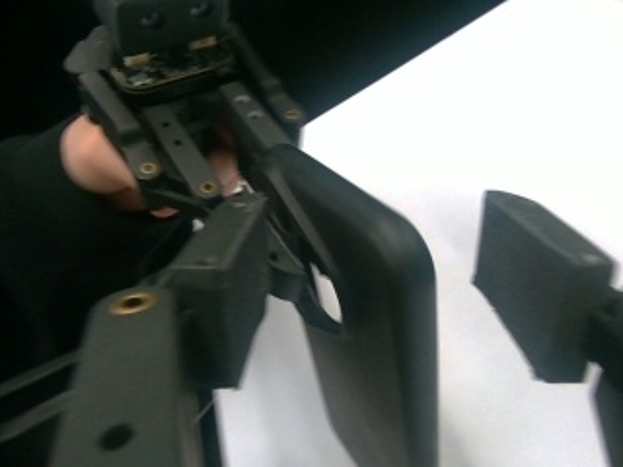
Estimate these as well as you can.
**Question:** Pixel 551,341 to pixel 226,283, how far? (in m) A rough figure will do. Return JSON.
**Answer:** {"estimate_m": 0.06}

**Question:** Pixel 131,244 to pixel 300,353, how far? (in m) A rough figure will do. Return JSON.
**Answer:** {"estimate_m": 0.14}

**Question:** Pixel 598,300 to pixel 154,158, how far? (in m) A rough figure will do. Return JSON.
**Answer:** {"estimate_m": 0.15}

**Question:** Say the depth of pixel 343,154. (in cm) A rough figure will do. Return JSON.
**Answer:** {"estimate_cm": 44}

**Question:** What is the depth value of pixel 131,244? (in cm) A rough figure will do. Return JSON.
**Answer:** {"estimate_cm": 28}

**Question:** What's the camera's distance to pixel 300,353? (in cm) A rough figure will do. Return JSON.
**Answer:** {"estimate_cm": 31}

